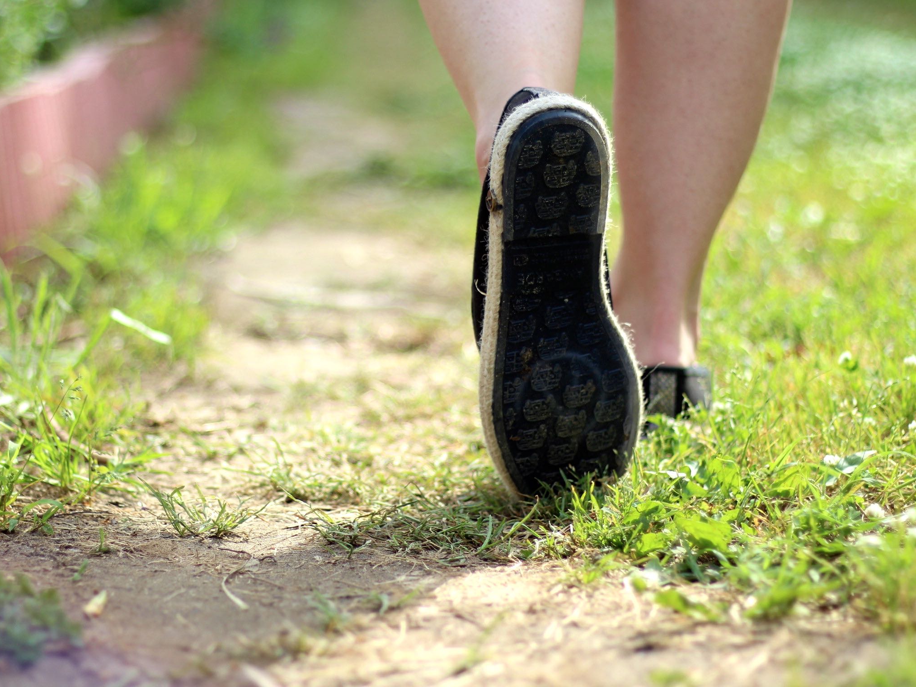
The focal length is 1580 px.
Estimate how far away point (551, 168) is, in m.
0.84
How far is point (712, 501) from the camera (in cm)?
87.2
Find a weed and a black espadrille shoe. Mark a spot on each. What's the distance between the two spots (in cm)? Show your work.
Weed: at (201, 513), depth ≈ 91.0 cm
Black espadrille shoe: at (551, 302), depth ≈ 85.9 cm
Gap across the image ≈ 23.1 cm
Depth gap = 91.0 - 85.9 = 5.1 cm
Distance = sqrt(gap across the image^2 + depth gap^2) = sqrt(23.1^2 + 5.1^2) = 23.7 cm
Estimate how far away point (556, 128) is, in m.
0.83
